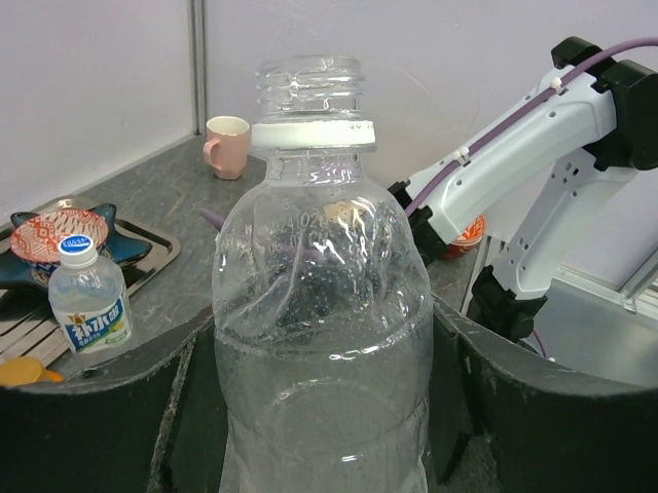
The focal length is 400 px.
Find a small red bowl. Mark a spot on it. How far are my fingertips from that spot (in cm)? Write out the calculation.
Where the fingertips would meet: pixel (330, 298), depth ≈ 14.9 cm
Small red bowl: pixel (469, 240), depth ≈ 72.4 cm
Forward = object depth - fingertip depth = 72.4 - 14.9 = 57.5 cm
Right of the fingertips ≈ 24.3 cm
Down from the fingertips ≈ -3.1 cm
Straight-line distance = √(forward² + right² + down²) = √(57.5² + 24.3² + (-3.1)²) = 62.5 cm
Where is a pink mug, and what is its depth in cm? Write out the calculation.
Position in the image: (229, 136)
Edge pixels: (226, 116), (226, 179)
Size in the image = 179 - 116 = 63 px
Physical size ≈ 12.6 cm
Depth = focal length × physical size / size in the image = 400 × 12.6 / 63 = 80.0 cm
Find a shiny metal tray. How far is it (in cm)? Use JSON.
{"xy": [31, 333], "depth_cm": 51.1}
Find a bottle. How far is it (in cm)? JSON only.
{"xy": [87, 295], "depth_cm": 38.9}
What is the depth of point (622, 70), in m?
0.323
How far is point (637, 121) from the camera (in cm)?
33.0
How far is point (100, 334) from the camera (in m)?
0.423
